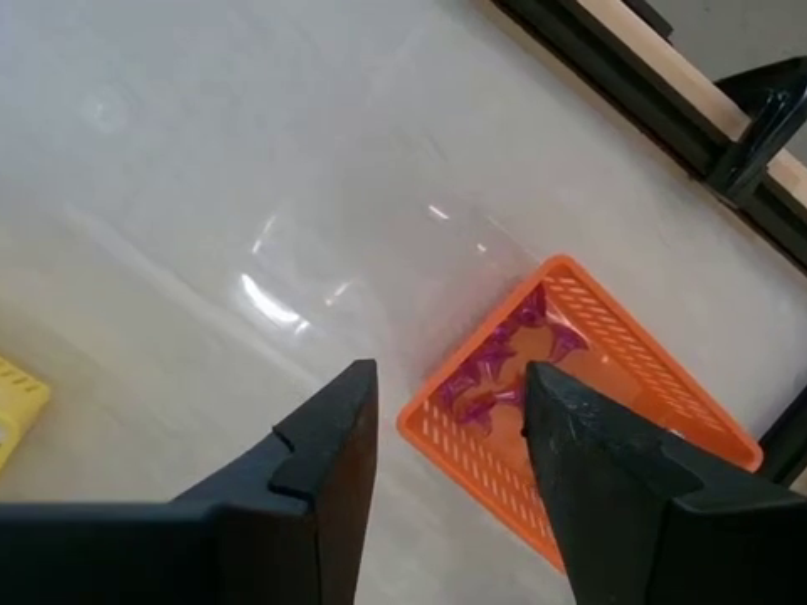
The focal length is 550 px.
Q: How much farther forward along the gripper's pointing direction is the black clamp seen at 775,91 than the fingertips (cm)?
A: 20.3 centimetres ahead.
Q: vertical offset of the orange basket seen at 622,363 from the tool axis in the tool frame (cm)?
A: Shift 8.6 centimetres down.
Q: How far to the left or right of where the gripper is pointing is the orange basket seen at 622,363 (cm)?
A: Something like 10.8 centimetres right.
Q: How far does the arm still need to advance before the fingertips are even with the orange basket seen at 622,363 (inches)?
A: About 7.2 inches.
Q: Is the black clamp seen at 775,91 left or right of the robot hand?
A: right
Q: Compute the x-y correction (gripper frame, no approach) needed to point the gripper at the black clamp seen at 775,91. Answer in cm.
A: Go 17.6 centimetres right and 5.8 centimetres up.
